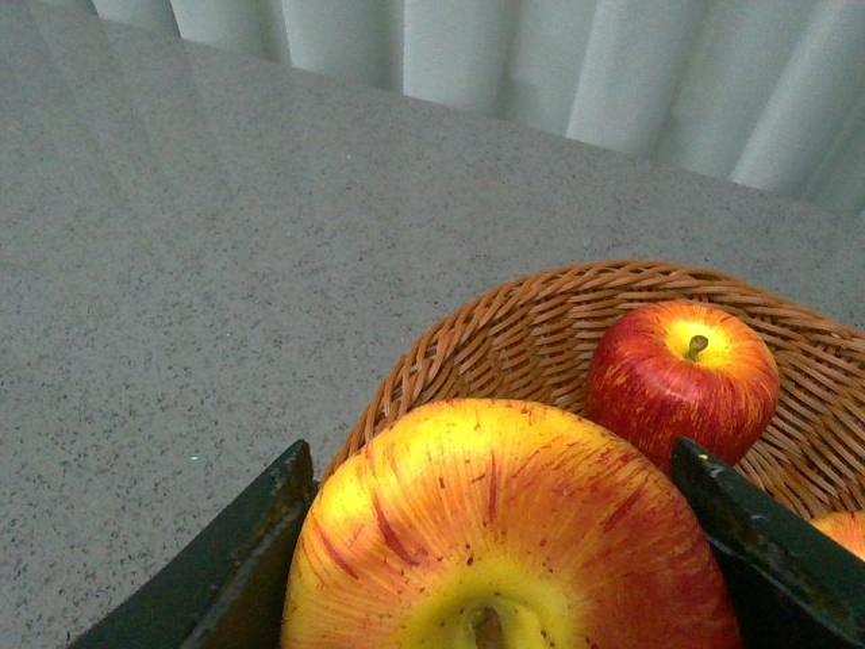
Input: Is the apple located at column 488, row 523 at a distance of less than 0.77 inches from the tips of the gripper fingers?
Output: No
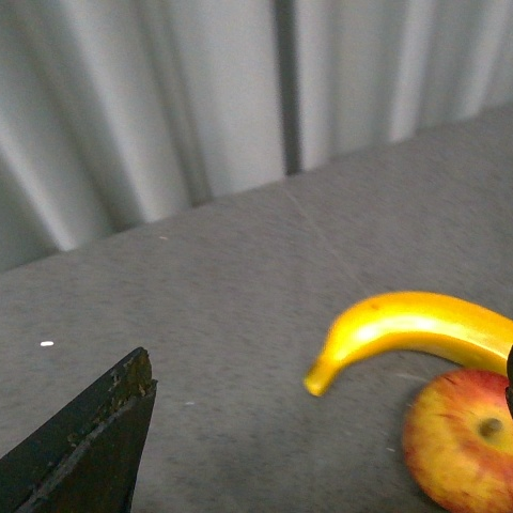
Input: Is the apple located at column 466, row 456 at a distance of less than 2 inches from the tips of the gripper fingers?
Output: No
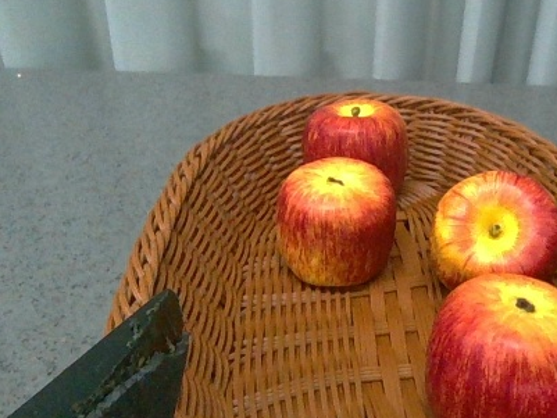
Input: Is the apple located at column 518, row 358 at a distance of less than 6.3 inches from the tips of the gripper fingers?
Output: Yes
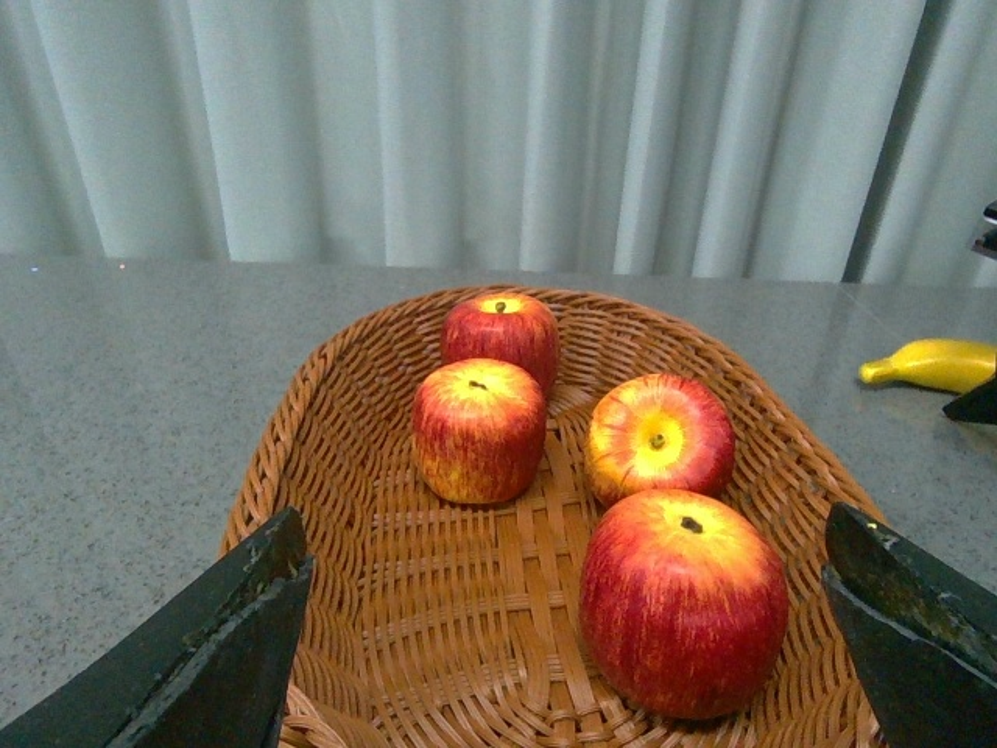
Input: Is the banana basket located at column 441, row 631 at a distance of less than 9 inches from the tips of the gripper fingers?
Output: Yes
